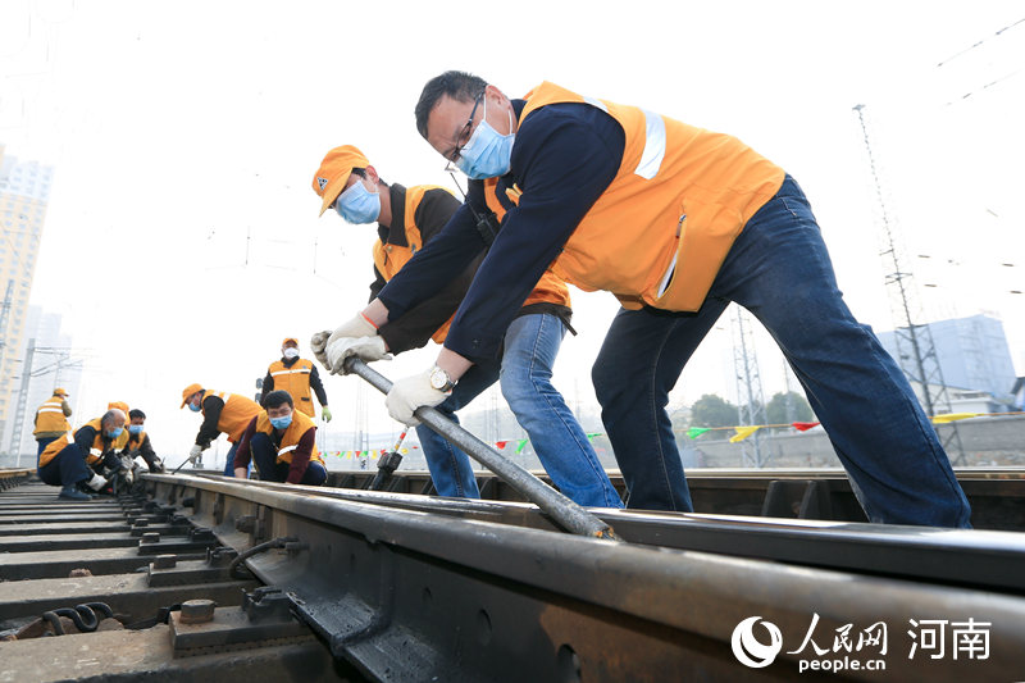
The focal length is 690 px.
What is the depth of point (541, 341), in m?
1.955
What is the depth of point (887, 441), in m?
1.161
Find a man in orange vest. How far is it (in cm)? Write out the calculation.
Position in the image: (665, 282)
Edge pixels: (419, 118), (967, 508)
Apparent size = sqrt((967 - 419)^2 + (508 - 118)^2) = 673 px
Actual size: about 129.8 cm
Distance from the camera = focal length * actual size / apparent size = 690 * 129.8 / 673 = 133.1 cm
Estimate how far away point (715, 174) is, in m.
1.340
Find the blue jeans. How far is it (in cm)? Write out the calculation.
Position in the image: (815, 359)
Edge pixels: (620, 310), (966, 500)
Apparent size = sqrt((966 - 620)^2 + (500 - 310)^2) = 395 px
Actual size: about 71.1 cm
Distance from the camera = focal length * actual size / apparent size = 690 * 71.1 / 395 = 124.2 cm
